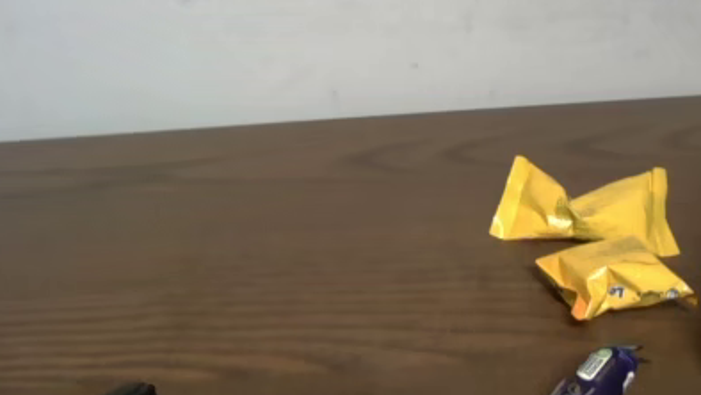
<question>Is pixel 146,171 more remote from the camera than pixel 98,303?</question>
<answer>yes</answer>
<question>How far away from the viewer does pixel 346,24 sit? Measure in mm. Roughly is fine.</question>
<answer>574</answer>
<question>Under 200 mm from the camera, pixel 418,194?</question>
<answer>no</answer>
<question>Tell me the distance from the viewpoint to pixel 363,303. Measure in mm. Roughly is fine.</question>
<answer>359</answer>
